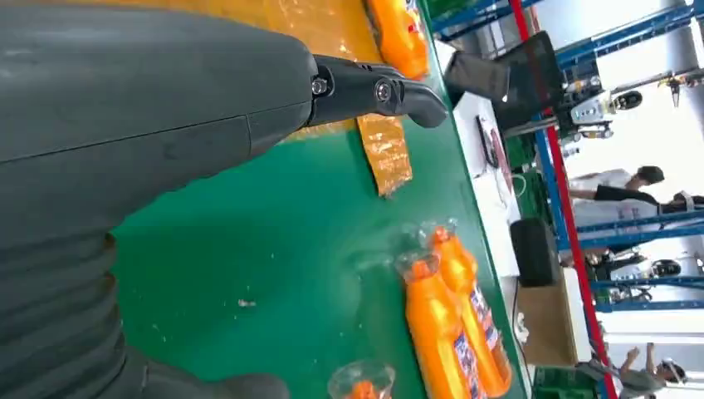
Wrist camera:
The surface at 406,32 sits 55.7 centimetres from the camera.
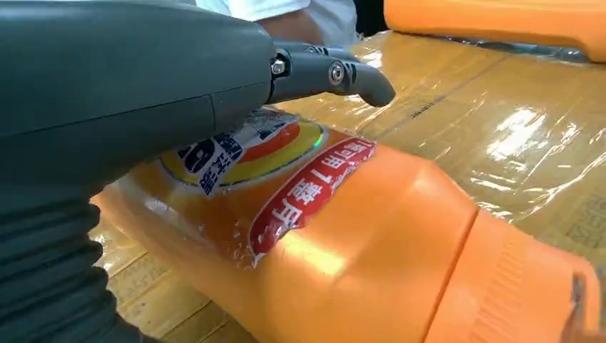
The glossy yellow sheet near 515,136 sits 20.5 centimetres from the camera.
